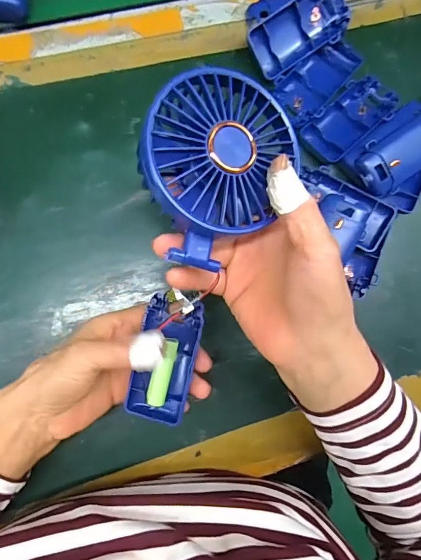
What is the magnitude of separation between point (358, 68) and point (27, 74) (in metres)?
0.299

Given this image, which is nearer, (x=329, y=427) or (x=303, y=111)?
(x=329, y=427)

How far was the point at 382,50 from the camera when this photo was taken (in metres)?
0.387

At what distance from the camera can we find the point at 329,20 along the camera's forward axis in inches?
14.13

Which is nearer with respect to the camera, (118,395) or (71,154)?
(118,395)

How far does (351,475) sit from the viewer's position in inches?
10.30

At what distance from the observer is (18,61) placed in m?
0.338

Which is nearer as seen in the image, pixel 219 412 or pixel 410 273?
pixel 219 412

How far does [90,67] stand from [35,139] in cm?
8.0

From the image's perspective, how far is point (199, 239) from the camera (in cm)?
20.7

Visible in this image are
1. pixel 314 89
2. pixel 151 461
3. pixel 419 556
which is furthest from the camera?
pixel 314 89

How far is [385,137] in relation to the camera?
0.348 meters

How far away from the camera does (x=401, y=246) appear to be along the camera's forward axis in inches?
14.98

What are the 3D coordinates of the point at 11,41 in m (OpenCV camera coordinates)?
(-0.173, -0.207, 0.339)

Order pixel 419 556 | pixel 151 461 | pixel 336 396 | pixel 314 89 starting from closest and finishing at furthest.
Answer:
pixel 336 396 → pixel 419 556 → pixel 151 461 → pixel 314 89

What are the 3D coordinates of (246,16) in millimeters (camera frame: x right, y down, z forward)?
(33, -245, 364)

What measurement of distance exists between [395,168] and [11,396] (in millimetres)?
349

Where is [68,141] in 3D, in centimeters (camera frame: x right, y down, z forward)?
(-12.3, -12.0, 33.9)

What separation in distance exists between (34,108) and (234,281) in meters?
0.242

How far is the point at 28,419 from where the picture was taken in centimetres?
25.0

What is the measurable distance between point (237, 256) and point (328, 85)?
224mm

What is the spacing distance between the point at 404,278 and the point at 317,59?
222mm

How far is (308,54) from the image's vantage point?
1.171ft
